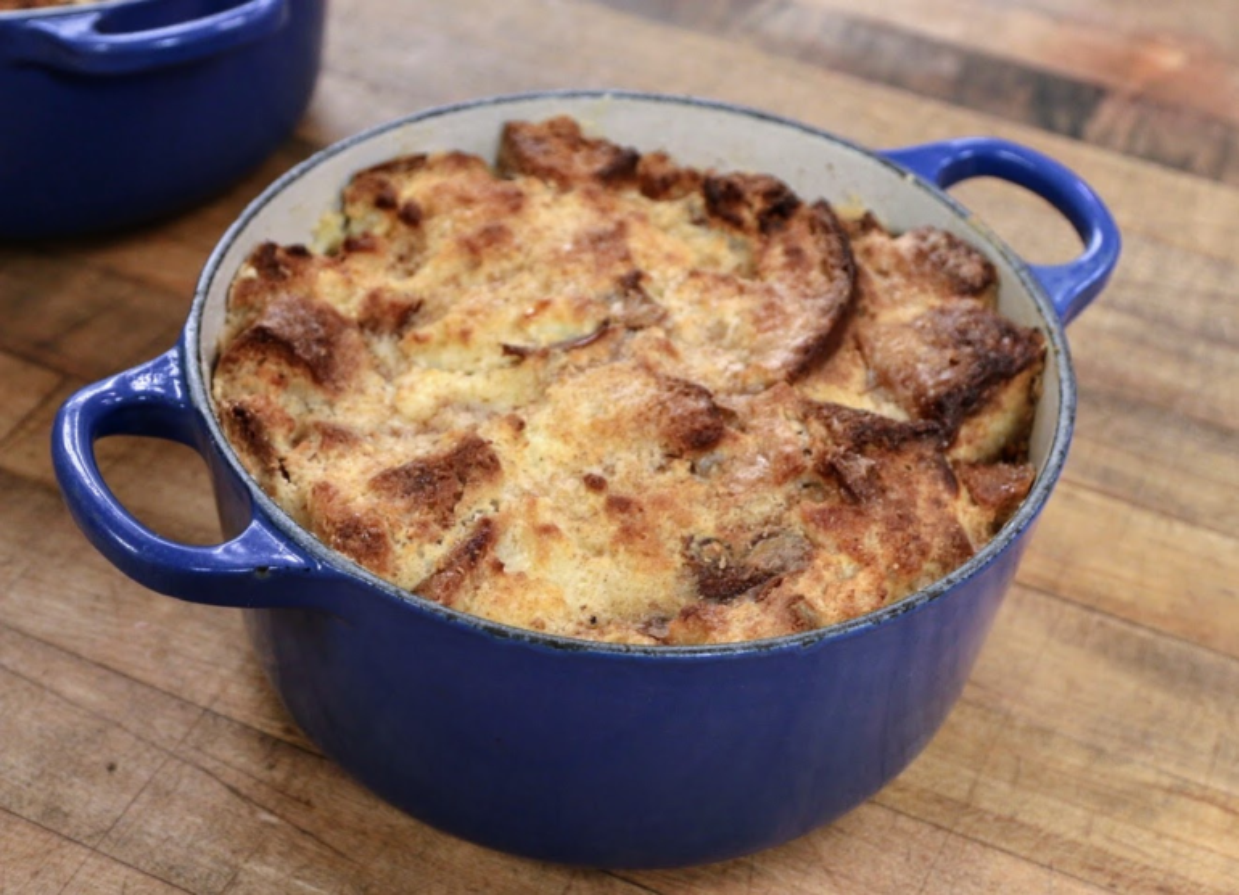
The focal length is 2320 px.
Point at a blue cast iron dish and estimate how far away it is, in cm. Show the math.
Pixel: (568, 696)
Edges: (142, 583), (1059, 470)
Span in pixels = sqrt((1059 - 142)^2 + (583 - 470)^2) = 924 px
Real span: about 22.5 cm
Depth = focal length * real span / span in pixels = 2320 * 22.5 / 924 = 56.5 cm
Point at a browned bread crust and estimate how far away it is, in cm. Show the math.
Pixel: (626, 395)
Edges: (221, 356), (1025, 433)
Span in pixels = sqrt((1025 - 221)^2 + (433 - 356)^2) = 808 px
Real span: about 21.4 cm
Depth = focal length * real span / span in pixels = 2320 * 21.4 / 808 = 61.4 cm
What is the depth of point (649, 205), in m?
0.689
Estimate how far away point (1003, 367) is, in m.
0.625
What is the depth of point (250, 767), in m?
0.620
